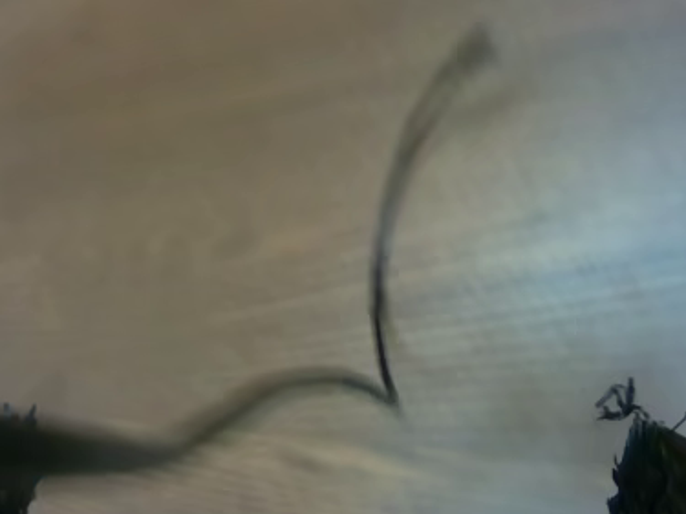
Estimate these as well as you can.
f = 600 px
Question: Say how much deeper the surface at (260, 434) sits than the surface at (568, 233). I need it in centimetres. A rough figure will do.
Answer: 6

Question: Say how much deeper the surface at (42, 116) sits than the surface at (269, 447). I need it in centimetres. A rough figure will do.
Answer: 14

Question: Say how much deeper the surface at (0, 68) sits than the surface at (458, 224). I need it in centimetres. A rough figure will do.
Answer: 20

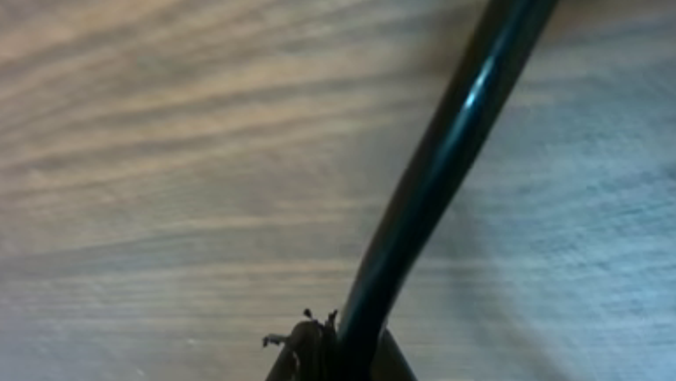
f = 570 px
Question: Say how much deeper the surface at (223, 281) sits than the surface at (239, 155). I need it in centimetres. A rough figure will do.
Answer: 3

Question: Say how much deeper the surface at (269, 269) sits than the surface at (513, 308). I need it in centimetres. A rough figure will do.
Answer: 3

